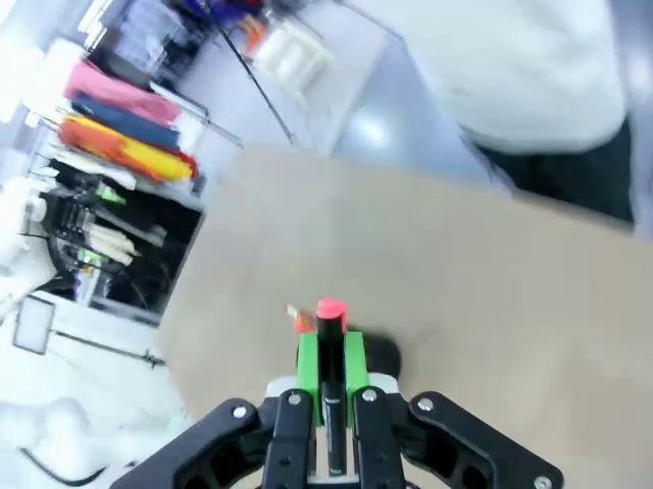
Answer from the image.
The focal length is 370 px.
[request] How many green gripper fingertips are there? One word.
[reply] Two
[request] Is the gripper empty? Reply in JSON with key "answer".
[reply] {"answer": "no"}
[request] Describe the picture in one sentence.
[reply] A gripper with green fingertips holds a black pen-like object with a pinkish-red end over a tan table, with a person in a white top and a rack of colorful clothes in the background.
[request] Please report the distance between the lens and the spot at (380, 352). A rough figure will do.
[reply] 0.4 meters
